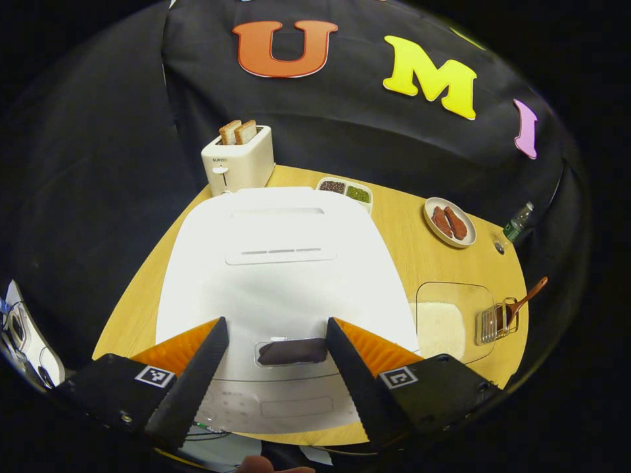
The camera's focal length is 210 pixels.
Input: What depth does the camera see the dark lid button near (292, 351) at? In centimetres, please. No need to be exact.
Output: It's about 13 cm away.
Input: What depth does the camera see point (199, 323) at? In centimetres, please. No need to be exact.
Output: It's about 13 cm away.
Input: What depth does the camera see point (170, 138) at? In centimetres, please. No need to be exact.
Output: It's about 52 cm away.
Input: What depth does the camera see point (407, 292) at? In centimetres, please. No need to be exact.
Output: It's about 36 cm away.
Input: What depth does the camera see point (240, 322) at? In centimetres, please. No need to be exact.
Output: It's about 14 cm away.
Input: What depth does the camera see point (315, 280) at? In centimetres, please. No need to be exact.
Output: It's about 18 cm away.
